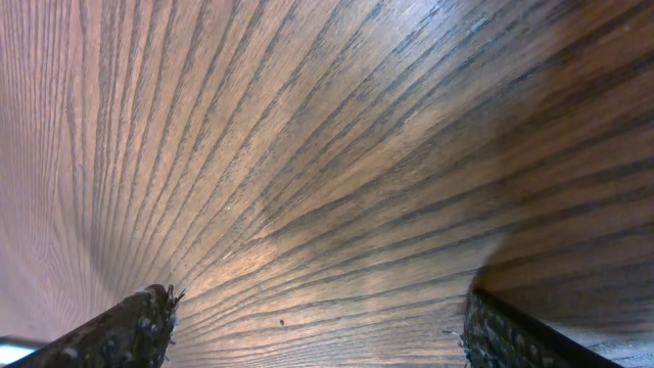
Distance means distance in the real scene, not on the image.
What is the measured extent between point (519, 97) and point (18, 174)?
37.9 cm

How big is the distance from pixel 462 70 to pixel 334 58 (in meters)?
0.032

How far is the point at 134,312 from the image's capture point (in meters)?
0.074

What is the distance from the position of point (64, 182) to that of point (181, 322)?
5.13 inches

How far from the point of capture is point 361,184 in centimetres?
9.9

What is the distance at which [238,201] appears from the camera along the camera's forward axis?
5.35 inches

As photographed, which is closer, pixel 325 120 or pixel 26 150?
pixel 325 120

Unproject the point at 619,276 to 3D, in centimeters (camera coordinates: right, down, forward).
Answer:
(6.6, 2.1, 7.3)

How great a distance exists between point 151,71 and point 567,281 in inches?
5.96

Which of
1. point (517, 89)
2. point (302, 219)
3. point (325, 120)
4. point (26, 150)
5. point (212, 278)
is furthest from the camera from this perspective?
point (26, 150)

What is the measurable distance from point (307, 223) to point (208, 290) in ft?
0.332

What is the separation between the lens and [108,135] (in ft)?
0.558

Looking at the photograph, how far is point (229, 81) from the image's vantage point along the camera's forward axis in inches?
4.31

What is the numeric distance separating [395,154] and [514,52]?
35 mm

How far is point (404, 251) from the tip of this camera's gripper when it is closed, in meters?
0.029

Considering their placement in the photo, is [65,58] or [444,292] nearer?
[444,292]

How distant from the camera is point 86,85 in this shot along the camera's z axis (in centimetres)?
15.9

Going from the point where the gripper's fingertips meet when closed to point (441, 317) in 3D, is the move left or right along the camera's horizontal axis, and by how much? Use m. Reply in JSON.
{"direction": "right", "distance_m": 0.038}

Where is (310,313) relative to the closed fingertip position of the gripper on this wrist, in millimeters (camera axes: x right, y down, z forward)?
(-6, 22, 49)

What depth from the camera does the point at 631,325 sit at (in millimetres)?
77

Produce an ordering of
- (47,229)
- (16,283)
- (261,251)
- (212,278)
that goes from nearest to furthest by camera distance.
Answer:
(261,251) < (212,278) < (47,229) < (16,283)

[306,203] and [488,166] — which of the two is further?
[306,203]

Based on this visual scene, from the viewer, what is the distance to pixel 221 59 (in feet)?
0.352

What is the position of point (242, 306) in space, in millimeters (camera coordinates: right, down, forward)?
(-43, 65, 174)

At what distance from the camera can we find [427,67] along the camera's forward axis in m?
0.076

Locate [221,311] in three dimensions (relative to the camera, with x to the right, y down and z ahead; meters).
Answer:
(-0.060, 0.075, 0.191)

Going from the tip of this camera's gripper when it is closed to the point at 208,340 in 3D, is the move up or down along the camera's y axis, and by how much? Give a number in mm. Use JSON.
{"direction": "down", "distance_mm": 72}
